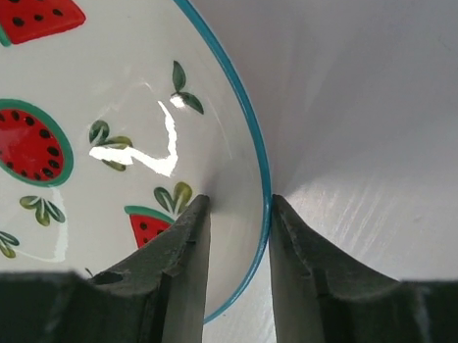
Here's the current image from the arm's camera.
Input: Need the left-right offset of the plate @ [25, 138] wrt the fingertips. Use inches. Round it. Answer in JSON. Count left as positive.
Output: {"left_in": 3}
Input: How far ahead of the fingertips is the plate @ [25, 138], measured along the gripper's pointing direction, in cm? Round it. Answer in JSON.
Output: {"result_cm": 2}
